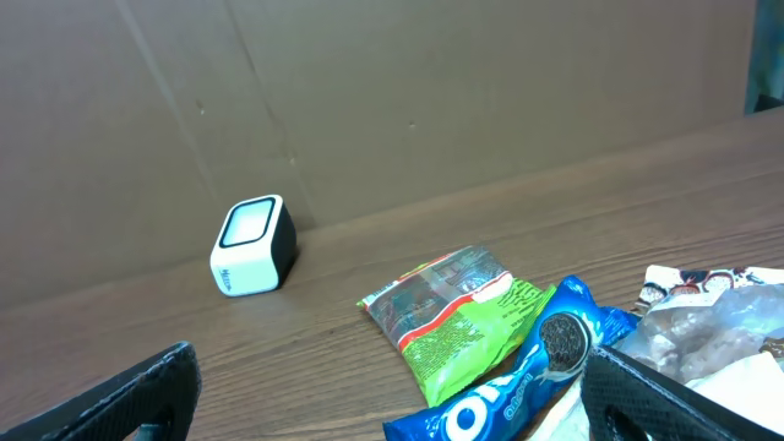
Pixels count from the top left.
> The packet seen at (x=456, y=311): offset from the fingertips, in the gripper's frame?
right: 5.6 cm, then down: 14.2 cm, then forward: 20.4 cm
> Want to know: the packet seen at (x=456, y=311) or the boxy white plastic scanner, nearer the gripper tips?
the packet
